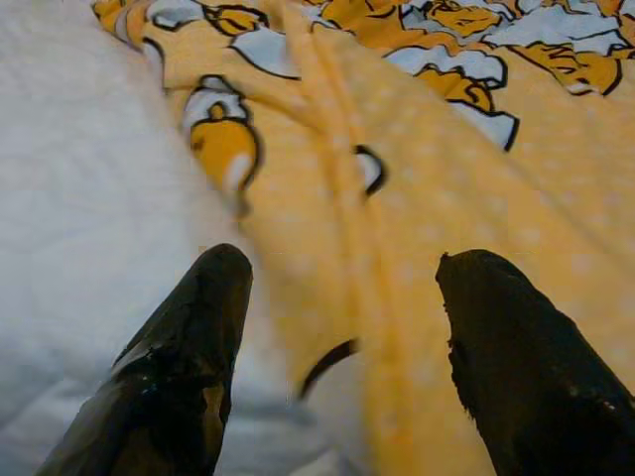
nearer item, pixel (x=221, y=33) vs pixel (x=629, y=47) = pixel (x=221, y=33)
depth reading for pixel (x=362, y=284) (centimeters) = 19.3
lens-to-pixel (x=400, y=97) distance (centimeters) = 28.6
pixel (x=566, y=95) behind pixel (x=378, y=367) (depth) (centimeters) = 20.0
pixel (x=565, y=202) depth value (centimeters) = 28.0
